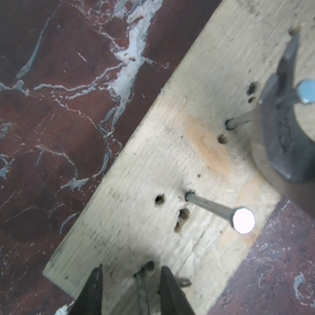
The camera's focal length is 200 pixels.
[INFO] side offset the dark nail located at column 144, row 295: right: 0.6 cm
